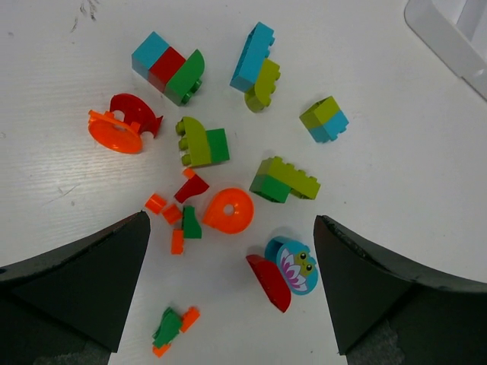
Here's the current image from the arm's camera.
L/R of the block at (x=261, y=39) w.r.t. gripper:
Right
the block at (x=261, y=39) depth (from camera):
0.31m
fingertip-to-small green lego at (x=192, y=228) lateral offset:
Left by 0.05m
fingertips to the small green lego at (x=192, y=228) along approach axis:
0.07m
